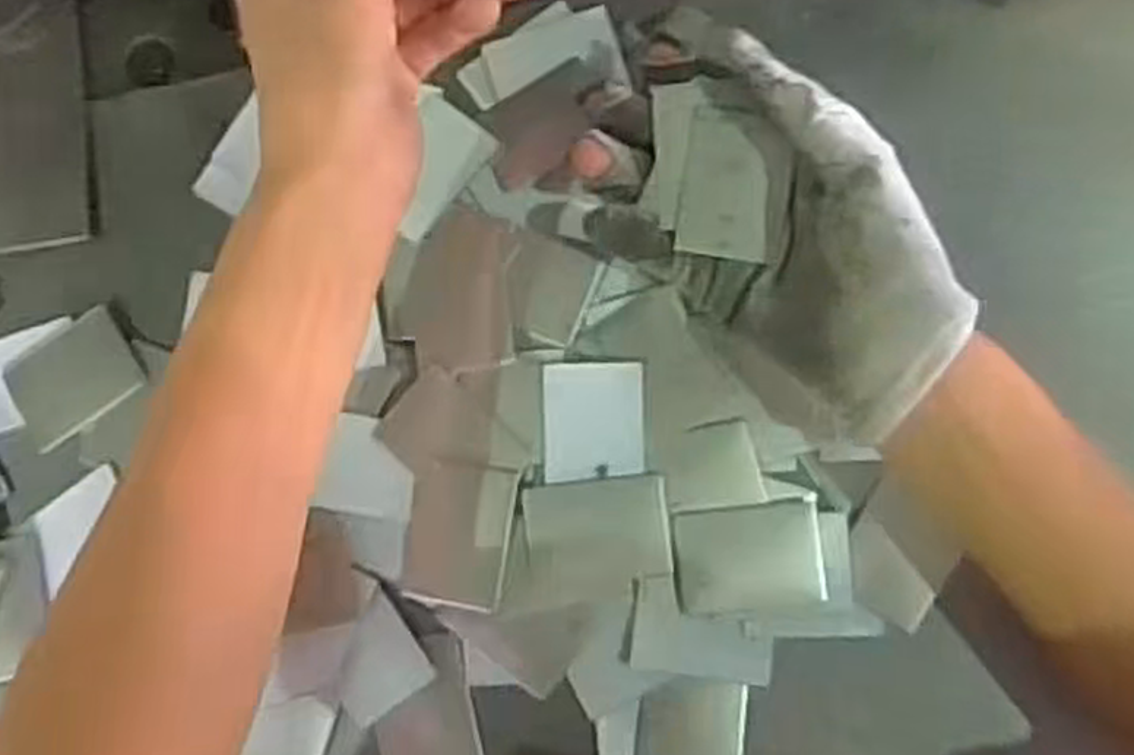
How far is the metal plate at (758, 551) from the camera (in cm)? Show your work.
Edge pixels: (673, 559), (824, 559)
Physical span: about 5.1 cm
Span in the image = 824 - 673 = 151 px
Focal length: about 1160 px
Distance = focal length * physical span / span in the image = 1160 * 5.1 / 151 = 39.2 cm
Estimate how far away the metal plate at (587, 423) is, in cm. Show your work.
Edge pixels: (592, 361), (592, 480)
Physical span: about 4.1 cm
Span in the image = 480 - 361 = 119 px
Distance = focal length * physical span / span in the image = 1160 * 4.1 / 119 = 40.0 cm
